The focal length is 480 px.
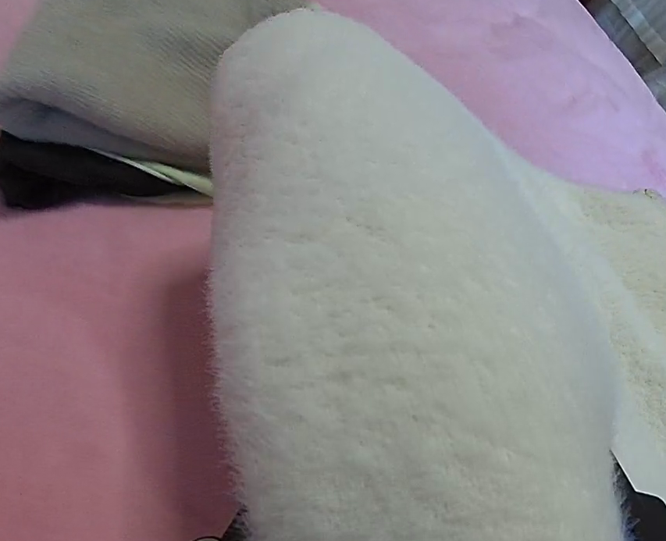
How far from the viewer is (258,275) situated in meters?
0.096

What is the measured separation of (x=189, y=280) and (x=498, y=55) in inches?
23.18

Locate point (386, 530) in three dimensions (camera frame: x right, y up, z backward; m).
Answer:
(0.007, -0.041, -0.068)

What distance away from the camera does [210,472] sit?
250 millimetres

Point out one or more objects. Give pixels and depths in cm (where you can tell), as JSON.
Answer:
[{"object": "white fleece", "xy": [414, 365], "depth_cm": 8.0}, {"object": "pink bed", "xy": [17, 349]}]

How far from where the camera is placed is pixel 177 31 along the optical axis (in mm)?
334

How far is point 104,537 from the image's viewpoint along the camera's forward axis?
21.3 cm

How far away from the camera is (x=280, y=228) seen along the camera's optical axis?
99 millimetres

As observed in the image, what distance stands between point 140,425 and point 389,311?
0.737 feet

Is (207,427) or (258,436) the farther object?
(207,427)

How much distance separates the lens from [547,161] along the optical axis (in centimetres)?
52.4

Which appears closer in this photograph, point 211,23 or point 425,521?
point 425,521

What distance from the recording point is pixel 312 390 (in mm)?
82

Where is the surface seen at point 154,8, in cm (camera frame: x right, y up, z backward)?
(-15.5, 21.1, -32.9)

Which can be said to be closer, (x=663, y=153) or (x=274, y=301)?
(x=274, y=301)

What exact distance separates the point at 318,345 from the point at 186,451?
0.207 meters

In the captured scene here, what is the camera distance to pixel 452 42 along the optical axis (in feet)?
2.063

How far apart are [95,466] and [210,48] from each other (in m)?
0.297
